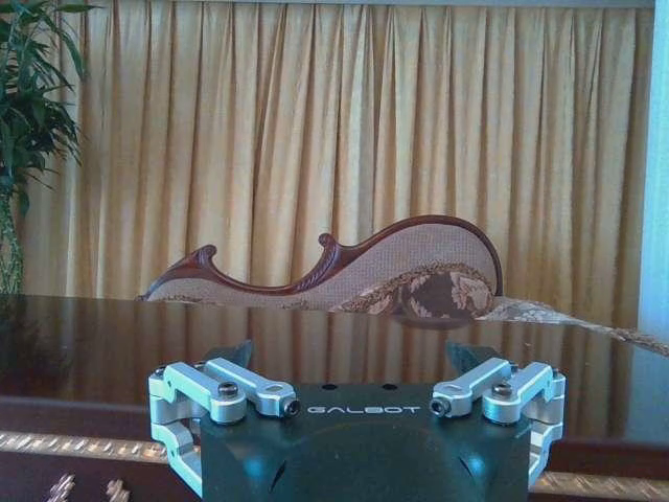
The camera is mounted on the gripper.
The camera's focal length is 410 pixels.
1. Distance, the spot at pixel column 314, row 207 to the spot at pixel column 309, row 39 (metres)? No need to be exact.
Approximately 1.01 metres.
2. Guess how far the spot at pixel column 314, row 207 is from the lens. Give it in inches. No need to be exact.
Approximately 97 inches.
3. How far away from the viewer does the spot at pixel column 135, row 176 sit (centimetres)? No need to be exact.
Approximately 250 centimetres.
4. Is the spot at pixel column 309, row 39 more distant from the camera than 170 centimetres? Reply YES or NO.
YES.
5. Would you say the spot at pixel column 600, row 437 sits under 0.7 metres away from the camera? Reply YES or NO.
YES.
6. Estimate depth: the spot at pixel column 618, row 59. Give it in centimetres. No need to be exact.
Approximately 240 centimetres.
